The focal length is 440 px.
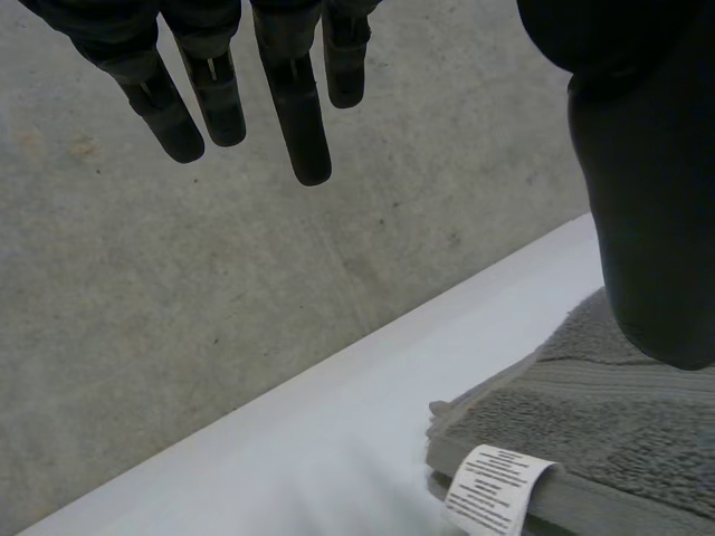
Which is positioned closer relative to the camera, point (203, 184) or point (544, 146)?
point (203, 184)

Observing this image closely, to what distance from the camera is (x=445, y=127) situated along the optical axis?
75.7 centimetres

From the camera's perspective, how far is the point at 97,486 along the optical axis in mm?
552

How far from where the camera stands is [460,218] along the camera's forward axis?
0.757 m

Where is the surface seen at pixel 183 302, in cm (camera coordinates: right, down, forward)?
(-24.0, 4.2, 60.2)

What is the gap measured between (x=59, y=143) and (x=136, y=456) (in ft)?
1.378

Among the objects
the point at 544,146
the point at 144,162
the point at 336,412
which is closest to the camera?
the point at 336,412

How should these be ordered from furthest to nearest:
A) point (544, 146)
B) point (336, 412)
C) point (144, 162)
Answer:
1. point (544, 146)
2. point (144, 162)
3. point (336, 412)

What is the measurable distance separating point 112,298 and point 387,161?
45.2 cm

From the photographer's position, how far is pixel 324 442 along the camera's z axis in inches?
16.14

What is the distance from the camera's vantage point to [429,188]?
0.740 meters

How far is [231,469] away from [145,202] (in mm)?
371

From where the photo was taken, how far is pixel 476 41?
2.587ft

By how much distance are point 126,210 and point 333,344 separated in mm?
344

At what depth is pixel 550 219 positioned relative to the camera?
82.3 centimetres

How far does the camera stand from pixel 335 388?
20.07 inches

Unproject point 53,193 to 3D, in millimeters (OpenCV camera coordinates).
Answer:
(-392, -100, 558)

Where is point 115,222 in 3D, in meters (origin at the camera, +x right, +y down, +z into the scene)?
(-0.323, -0.065, 0.579)

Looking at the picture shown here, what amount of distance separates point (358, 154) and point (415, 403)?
0.425 m

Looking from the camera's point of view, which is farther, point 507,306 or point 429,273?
point 429,273

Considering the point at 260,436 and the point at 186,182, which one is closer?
the point at 260,436

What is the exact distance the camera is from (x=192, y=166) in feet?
2.021

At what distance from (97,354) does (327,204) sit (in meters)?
0.377
